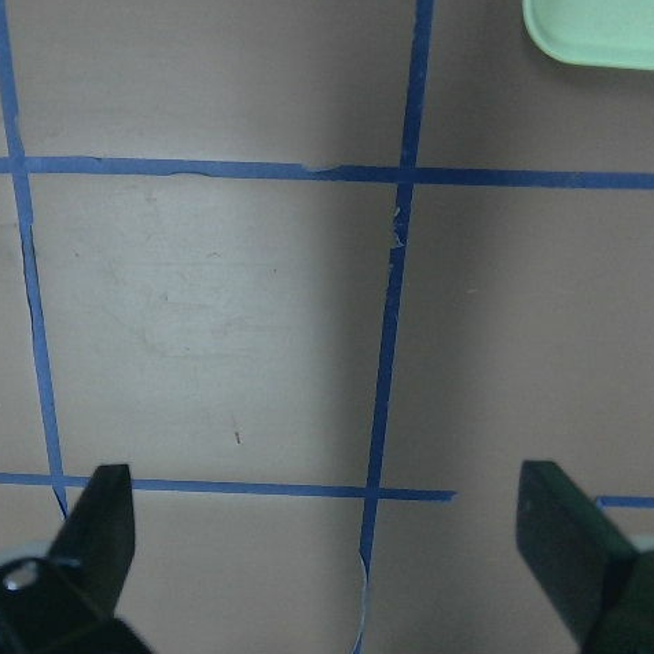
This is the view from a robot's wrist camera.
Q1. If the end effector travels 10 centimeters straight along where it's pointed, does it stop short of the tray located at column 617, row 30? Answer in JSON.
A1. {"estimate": true}

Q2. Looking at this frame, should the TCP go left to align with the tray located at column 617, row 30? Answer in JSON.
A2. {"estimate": false}

